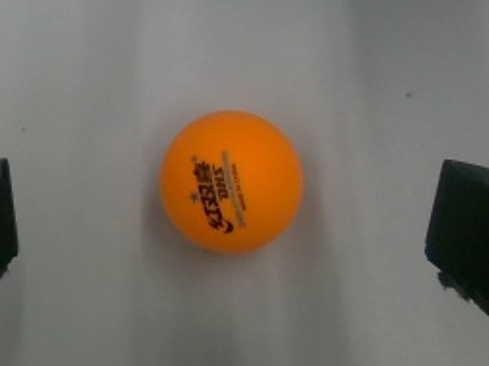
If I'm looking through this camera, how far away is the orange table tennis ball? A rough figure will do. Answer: It's about 0.11 meters away.
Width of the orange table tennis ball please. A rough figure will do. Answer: About 0.04 meters across.
